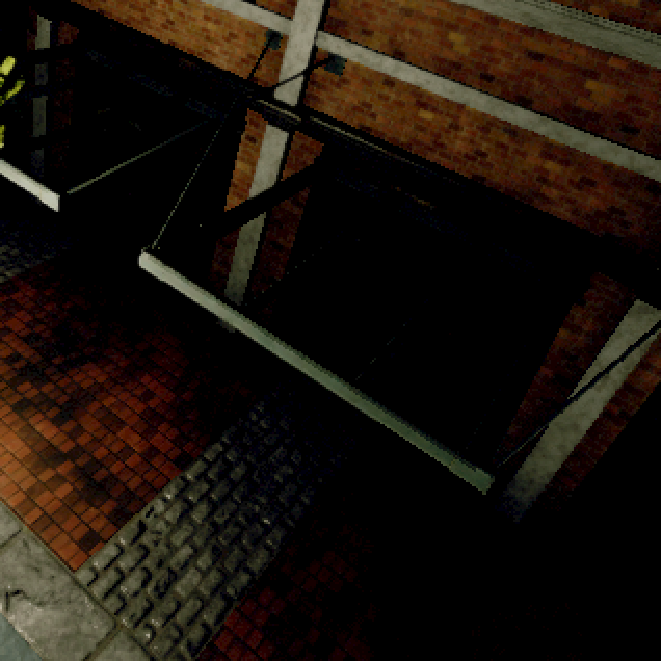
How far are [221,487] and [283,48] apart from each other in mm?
4819

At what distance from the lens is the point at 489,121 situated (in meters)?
6.47

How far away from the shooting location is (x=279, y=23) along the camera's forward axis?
6.81m

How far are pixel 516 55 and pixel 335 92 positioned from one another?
1.84 m

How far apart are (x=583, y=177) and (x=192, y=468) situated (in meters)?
4.84

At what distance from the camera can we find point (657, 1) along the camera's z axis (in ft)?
17.9

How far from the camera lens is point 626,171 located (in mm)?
6200

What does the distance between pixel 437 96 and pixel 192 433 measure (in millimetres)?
4529

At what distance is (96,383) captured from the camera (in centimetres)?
783

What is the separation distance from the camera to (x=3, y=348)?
304 inches

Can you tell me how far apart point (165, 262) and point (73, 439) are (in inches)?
119

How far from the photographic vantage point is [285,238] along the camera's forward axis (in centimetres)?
823

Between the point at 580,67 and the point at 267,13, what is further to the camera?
the point at 267,13

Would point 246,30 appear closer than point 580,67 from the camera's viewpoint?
No

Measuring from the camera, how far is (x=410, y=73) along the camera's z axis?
6480mm

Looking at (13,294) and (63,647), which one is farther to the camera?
(13,294)

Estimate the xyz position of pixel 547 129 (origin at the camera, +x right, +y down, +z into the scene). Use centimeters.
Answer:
(188, -182, 621)

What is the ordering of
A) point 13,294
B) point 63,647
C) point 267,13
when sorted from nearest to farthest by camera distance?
1. point 63,647
2. point 267,13
3. point 13,294

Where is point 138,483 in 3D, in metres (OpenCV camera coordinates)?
(-2.06, 1.58, 7.07)

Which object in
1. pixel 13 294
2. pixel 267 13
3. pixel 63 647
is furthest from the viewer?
pixel 13 294

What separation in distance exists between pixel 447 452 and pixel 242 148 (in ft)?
15.5

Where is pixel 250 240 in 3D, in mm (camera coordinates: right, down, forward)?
(-1038, -1157, 8304)

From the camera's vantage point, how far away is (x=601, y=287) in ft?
22.3
